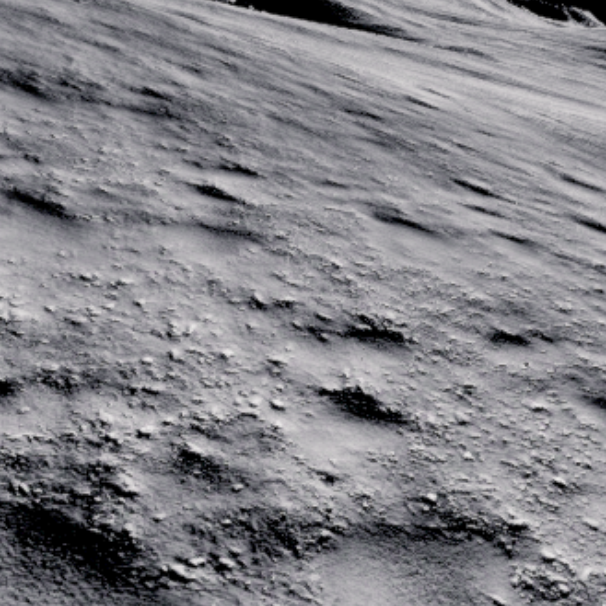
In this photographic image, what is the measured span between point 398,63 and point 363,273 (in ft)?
159

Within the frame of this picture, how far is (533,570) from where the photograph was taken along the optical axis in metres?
3.00

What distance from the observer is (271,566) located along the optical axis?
9.45 feet

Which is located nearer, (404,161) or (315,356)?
(315,356)

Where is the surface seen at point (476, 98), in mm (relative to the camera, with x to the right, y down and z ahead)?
(6001, -7023, 19852)

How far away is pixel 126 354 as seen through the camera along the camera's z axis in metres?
4.26

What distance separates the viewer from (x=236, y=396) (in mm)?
4018

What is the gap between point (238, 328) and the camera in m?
4.77

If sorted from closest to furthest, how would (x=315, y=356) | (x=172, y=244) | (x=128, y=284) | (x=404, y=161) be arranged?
1. (x=315, y=356)
2. (x=128, y=284)
3. (x=172, y=244)
4. (x=404, y=161)

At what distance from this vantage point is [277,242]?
21.0 ft

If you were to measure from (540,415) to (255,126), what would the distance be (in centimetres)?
757

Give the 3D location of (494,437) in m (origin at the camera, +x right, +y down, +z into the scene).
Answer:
(1.36, 0.95, 3.98)

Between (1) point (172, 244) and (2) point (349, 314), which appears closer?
(2) point (349, 314)

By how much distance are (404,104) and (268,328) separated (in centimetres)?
1211

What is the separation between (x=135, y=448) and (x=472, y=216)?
6520 millimetres

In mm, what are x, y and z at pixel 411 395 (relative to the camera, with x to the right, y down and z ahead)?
(822, 690, 4304)

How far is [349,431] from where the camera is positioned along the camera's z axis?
12.6 feet

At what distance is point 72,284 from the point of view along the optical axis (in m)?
4.95

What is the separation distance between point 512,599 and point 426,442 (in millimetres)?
1188

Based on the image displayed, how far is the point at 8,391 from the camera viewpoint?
3.77m

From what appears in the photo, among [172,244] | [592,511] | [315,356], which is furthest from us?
[172,244]

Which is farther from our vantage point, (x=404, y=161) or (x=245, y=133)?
(x=404, y=161)

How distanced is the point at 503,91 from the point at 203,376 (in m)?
49.5
